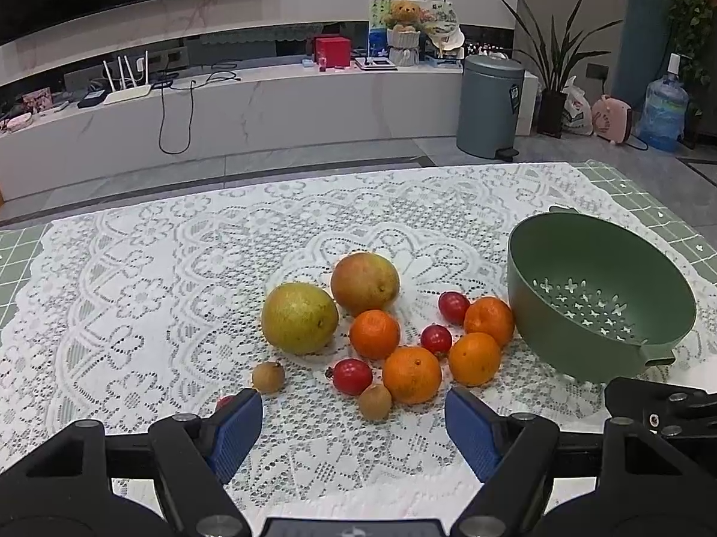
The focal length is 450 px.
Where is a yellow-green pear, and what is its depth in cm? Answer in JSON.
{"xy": [299, 317], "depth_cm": 36.3}
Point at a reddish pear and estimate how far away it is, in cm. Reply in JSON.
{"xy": [364, 283], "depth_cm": 40.3}
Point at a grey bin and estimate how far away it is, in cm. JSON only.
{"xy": [490, 106], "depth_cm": 162.9}
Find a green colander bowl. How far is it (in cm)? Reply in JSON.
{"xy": [600, 298], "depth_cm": 45.4}
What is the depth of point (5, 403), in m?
0.34
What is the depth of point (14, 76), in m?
1.46
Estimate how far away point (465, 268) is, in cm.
50.1
